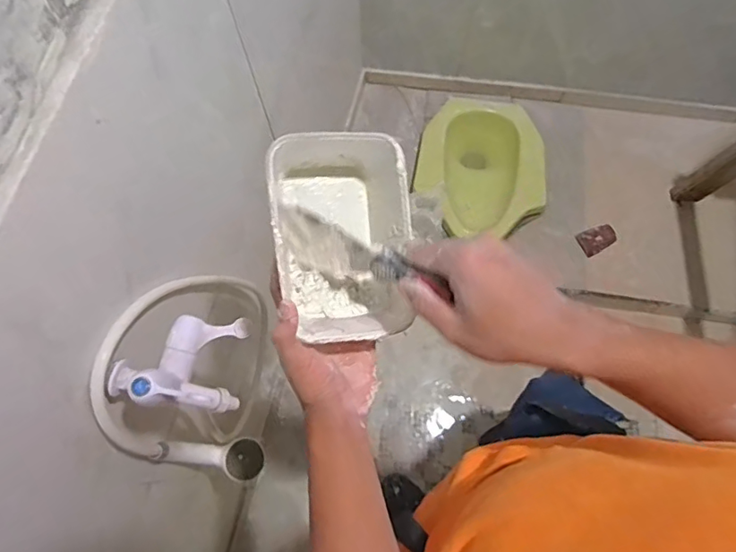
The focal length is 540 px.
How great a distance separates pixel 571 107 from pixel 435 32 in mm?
475

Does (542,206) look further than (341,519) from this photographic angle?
Yes

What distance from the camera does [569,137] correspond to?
1.593 m

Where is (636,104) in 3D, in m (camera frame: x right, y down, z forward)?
(0.765, -0.489, 1.529)

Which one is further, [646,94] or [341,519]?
[646,94]

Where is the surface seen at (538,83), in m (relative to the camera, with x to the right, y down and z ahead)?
(0.503, -0.566, 1.580)

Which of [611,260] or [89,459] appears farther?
[611,260]

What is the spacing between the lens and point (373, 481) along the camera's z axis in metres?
0.470

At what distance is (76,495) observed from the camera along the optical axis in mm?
587

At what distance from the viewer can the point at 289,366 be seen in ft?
1.462

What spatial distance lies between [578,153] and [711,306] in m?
0.554

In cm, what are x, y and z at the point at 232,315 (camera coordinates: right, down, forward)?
(-23.4, 6.9, 92.6)

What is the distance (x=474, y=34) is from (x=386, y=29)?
238mm

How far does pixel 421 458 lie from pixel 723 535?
117.1 cm

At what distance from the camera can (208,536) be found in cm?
113.8

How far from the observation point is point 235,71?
2.487 feet

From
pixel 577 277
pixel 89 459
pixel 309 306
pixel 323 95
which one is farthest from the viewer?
pixel 323 95

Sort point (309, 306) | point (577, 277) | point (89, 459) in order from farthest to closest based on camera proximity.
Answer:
point (577, 277), point (89, 459), point (309, 306)

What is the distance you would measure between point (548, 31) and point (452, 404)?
102.2 centimetres

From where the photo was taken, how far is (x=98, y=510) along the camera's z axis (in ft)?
2.122

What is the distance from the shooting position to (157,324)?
74.3 cm

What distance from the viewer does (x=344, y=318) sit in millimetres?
501

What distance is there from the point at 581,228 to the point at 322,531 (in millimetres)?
1266
